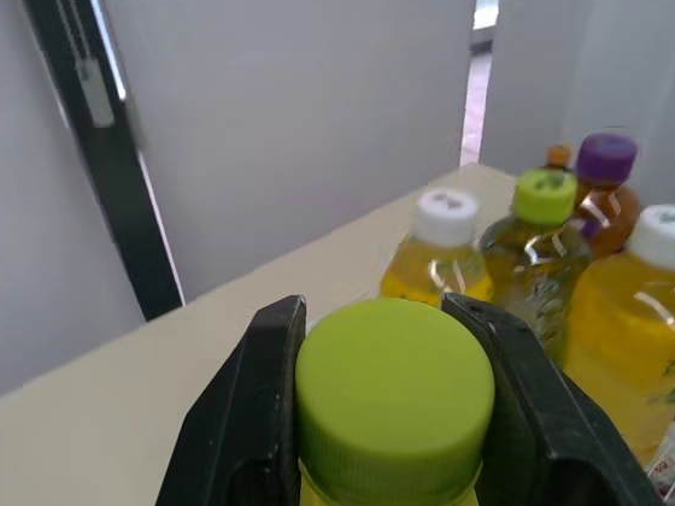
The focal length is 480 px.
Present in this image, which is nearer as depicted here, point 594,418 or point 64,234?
point 594,418

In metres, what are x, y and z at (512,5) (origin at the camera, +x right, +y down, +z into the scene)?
(0.360, -0.509, 0.978)

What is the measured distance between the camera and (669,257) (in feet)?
0.679

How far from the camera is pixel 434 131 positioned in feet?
3.523

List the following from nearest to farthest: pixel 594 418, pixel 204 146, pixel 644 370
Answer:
pixel 594 418
pixel 644 370
pixel 204 146

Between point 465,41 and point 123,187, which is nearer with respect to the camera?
point 123,187

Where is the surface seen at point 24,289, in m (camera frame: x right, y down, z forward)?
(-0.425, 0.050, 0.633)

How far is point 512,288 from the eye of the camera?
0.877 feet

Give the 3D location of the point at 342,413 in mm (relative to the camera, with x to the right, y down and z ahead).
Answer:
(1, 23, 67)

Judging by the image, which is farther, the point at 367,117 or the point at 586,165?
the point at 367,117

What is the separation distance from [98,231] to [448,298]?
2.232 ft

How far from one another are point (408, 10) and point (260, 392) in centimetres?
93.6

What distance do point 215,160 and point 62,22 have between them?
27.7 centimetres

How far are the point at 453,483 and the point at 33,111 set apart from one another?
0.634 meters

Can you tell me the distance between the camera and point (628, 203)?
0.287 metres

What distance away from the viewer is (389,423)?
66 millimetres

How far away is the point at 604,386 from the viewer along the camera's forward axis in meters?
0.242

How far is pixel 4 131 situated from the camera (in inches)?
21.00

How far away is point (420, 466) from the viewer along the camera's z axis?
6.3 centimetres

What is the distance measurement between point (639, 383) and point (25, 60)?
62.9cm

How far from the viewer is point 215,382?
0.069 meters

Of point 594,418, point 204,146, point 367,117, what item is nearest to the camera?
point 594,418

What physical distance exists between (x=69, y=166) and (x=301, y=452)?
641 mm
